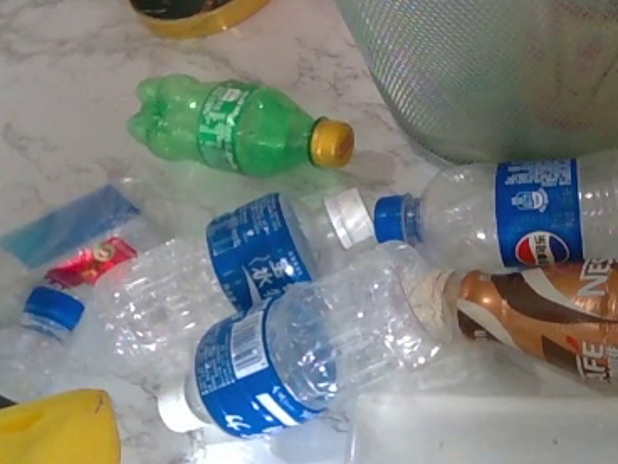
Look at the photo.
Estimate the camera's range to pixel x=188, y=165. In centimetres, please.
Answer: 49.5 cm.
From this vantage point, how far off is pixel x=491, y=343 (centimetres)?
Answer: 33.0 cm.
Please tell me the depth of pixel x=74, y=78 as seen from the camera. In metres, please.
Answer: 0.597 m.
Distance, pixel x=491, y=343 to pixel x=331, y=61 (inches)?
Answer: 10.4 in.
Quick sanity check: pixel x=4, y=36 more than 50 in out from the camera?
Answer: No.
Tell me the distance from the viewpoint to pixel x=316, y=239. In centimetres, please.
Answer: 37.2 cm.
